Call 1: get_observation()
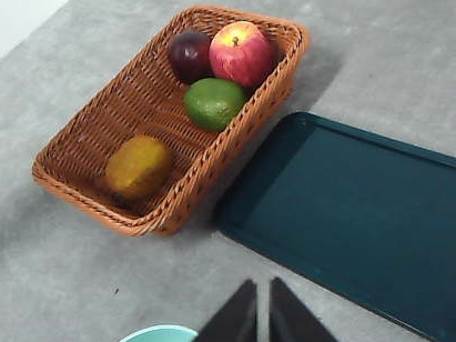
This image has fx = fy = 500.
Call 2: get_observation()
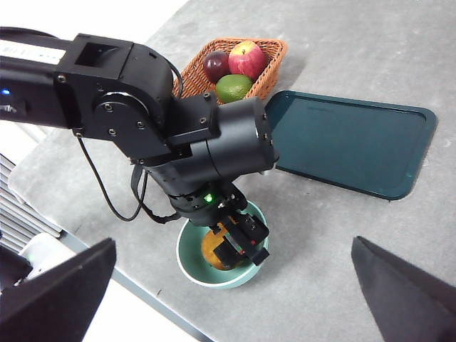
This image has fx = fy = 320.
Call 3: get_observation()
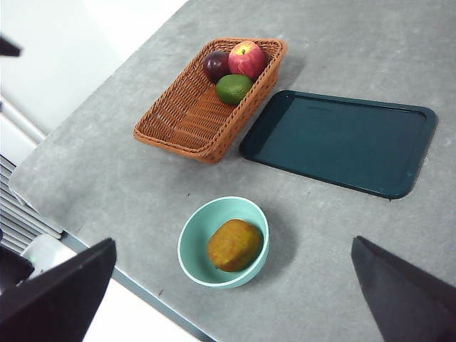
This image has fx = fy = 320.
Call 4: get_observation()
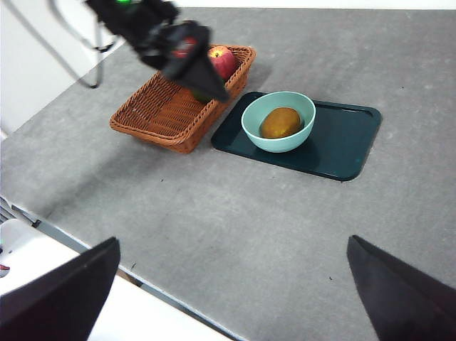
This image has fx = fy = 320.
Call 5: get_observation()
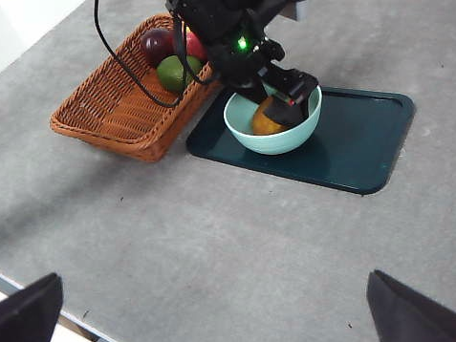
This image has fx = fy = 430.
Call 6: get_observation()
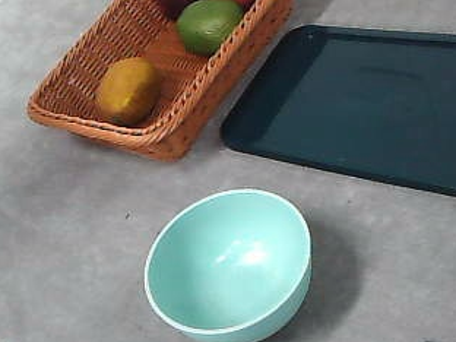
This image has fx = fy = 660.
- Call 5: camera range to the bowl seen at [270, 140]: 49.8 cm
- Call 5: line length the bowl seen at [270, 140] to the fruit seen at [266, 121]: 3.7 cm
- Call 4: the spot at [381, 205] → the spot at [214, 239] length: 23.7 cm
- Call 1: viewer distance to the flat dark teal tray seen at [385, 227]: 42.9 cm
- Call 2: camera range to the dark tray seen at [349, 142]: 48.5 cm
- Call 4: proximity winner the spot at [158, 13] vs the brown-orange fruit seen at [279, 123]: the spot at [158, 13]
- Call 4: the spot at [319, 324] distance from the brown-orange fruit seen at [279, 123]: 29.6 cm
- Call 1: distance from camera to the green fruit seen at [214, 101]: 51.5 cm
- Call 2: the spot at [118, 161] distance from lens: 65.0 cm
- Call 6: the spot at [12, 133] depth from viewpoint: 74.0 cm
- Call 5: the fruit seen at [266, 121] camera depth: 52.5 cm
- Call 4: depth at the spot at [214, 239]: 46.6 cm
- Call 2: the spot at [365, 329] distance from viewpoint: 33.9 cm
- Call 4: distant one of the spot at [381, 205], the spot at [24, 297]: the spot at [381, 205]
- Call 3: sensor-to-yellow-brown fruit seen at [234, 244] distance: 40.3 cm
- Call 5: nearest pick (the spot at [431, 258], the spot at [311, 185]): the spot at [431, 258]
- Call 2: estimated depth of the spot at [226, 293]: 41.2 cm
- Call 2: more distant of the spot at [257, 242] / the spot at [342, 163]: the spot at [342, 163]
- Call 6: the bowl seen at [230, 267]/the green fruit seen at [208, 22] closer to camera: the bowl
